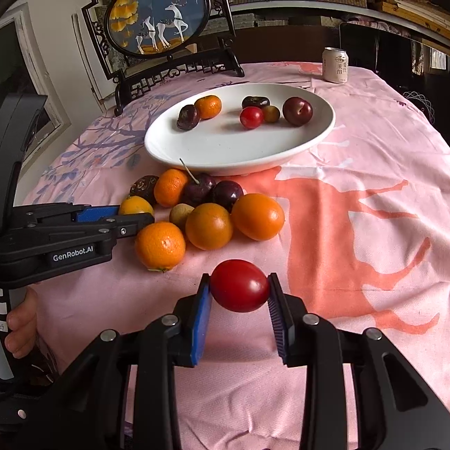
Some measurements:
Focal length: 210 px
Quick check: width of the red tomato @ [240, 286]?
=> 3.1 centimetres
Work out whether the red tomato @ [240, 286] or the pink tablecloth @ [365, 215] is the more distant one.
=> the pink tablecloth
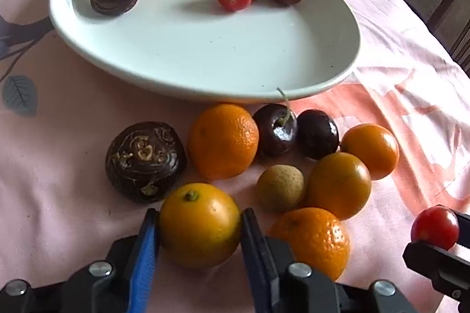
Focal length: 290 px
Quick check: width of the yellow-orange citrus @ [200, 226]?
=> 3.2 centimetres
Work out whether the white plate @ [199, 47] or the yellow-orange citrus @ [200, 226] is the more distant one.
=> the white plate
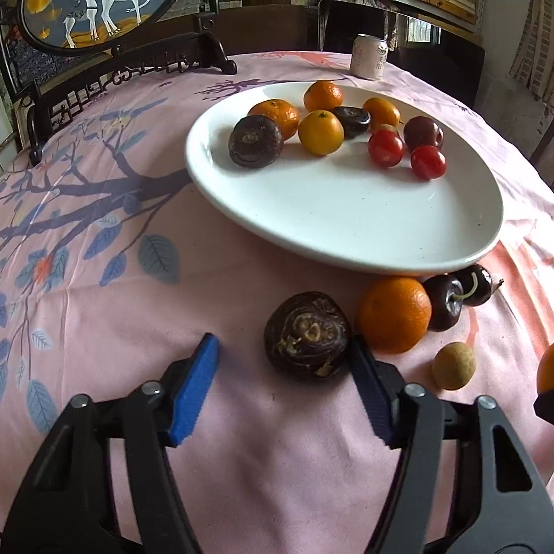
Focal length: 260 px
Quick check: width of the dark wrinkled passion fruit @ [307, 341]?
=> 3.8 centimetres
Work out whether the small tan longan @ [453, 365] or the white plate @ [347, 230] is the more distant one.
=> the white plate
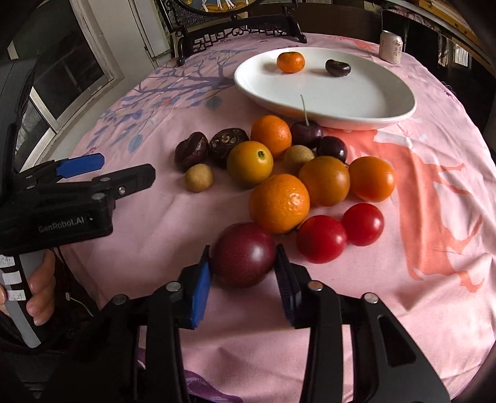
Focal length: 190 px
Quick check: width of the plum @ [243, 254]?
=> 3.4 centimetres
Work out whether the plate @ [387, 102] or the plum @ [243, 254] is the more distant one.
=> the plate
